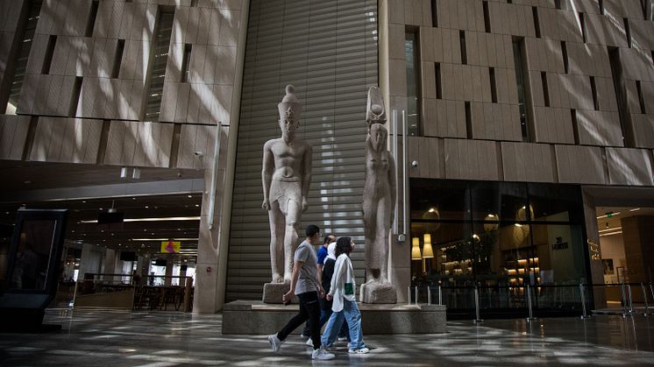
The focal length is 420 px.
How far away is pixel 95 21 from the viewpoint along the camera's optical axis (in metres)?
13.9

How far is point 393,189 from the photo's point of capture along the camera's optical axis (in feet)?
25.1

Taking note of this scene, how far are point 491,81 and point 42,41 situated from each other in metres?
15.0

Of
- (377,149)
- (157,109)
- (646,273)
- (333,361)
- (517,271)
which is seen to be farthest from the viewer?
(646,273)

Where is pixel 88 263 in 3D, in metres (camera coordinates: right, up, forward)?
(-21.59, -7.23, 37.72)

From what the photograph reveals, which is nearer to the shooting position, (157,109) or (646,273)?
(157,109)

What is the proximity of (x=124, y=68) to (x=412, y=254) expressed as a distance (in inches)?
427

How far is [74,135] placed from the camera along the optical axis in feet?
42.0

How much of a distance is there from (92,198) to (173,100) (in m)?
6.49

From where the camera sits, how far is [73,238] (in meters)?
31.8

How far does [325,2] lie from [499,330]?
12.9m

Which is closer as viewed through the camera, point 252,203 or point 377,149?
point 377,149

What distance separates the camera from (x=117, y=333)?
6676 mm

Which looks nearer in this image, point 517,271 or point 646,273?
point 517,271

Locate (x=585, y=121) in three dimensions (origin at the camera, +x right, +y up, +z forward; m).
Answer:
(8.79, 2.12, 14.16)

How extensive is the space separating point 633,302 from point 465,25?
14397 millimetres

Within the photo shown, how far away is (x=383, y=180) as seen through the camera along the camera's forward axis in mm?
7480

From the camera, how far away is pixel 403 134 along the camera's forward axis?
39.9 feet

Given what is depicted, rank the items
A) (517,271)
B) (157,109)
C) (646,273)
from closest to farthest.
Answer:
(517,271) < (157,109) < (646,273)

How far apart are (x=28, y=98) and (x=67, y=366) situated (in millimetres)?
12341

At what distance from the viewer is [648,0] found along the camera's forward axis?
51.9 feet

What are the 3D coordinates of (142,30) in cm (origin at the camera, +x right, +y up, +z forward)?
(-612, 509, 1380)

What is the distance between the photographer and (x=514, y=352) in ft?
16.5
